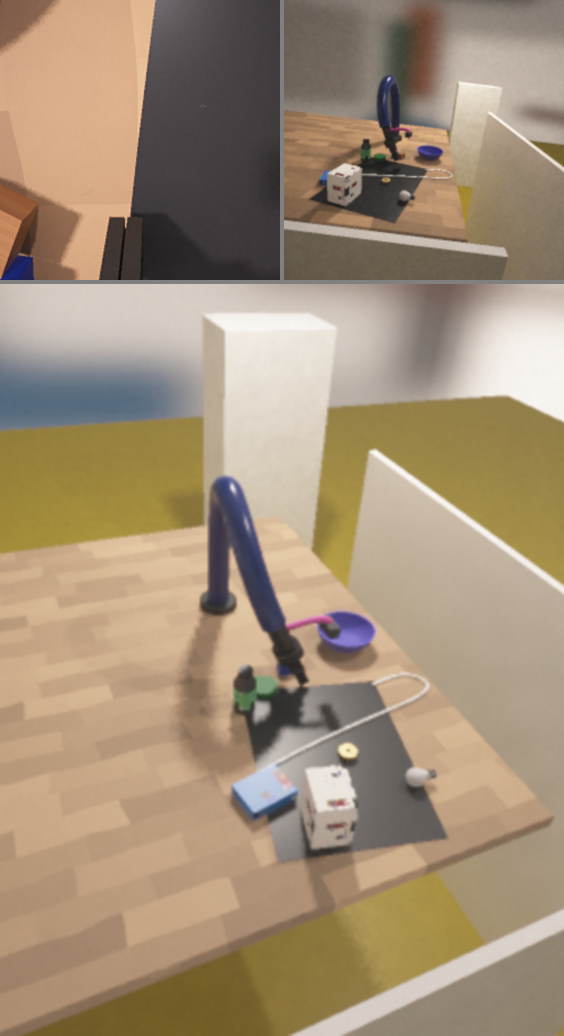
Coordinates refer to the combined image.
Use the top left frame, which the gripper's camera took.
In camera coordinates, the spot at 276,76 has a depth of 130 mm.
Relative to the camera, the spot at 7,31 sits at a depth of 120 mm.
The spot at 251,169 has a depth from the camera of 130 mm.
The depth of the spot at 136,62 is 126 mm.
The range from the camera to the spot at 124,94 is 126 mm.
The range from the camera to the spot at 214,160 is 129 mm.
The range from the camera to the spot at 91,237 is 126 mm.
